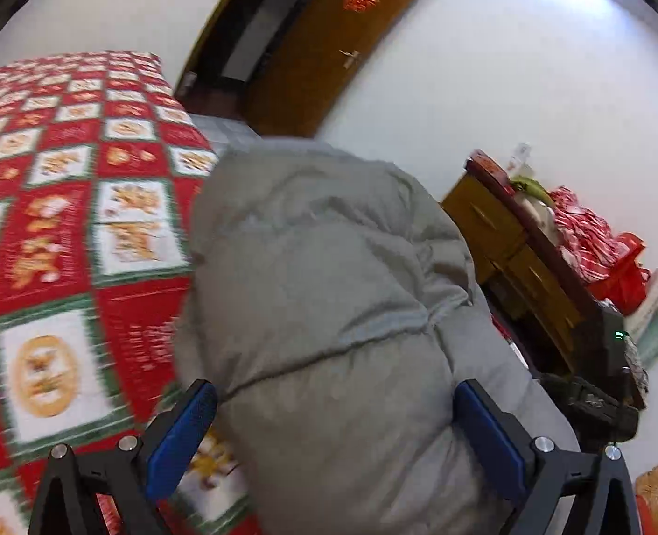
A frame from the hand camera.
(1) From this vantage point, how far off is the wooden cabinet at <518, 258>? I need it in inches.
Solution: Approx. 32.9 inches.
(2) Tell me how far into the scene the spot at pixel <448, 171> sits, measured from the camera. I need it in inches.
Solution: Approx. 54.1 inches.
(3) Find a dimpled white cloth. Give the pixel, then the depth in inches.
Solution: Not found.
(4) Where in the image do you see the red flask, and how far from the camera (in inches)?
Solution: Not in the image.
